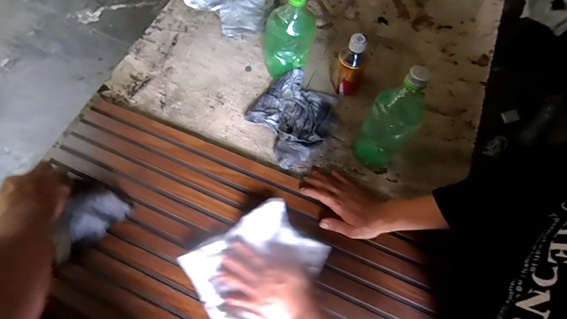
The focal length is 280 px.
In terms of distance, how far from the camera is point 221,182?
1.708 ft

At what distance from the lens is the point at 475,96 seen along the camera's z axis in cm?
61.0

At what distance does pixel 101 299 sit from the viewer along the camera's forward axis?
0.455 m

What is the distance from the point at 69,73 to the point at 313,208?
1967 mm

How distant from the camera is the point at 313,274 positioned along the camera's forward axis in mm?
441

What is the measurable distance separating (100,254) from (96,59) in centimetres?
175.7

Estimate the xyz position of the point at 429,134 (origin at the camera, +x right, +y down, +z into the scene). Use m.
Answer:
(0.301, -0.053, 0.574)

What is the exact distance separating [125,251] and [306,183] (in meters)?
0.337

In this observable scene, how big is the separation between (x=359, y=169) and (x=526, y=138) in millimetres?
1485

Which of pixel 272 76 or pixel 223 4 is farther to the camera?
pixel 223 4

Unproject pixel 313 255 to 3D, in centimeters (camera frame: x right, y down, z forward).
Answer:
(4.9, 15.6, 45.2)

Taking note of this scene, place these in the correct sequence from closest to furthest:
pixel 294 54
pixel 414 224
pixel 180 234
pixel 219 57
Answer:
1. pixel 414 224
2. pixel 180 234
3. pixel 294 54
4. pixel 219 57

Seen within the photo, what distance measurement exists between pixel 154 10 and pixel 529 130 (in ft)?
8.000

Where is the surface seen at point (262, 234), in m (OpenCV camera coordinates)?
(-0.035, 0.124, 0.458)

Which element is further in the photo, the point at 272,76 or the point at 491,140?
the point at 491,140

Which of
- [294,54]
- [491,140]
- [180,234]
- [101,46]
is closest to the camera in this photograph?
[180,234]

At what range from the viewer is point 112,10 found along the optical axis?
1906 mm

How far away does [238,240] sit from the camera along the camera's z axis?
46.6 centimetres

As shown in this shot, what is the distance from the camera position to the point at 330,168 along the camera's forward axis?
539 mm

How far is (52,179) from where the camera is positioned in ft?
1.497

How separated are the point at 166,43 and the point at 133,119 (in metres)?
0.223

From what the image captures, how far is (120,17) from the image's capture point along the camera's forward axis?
1.935m

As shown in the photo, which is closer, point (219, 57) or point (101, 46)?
point (219, 57)
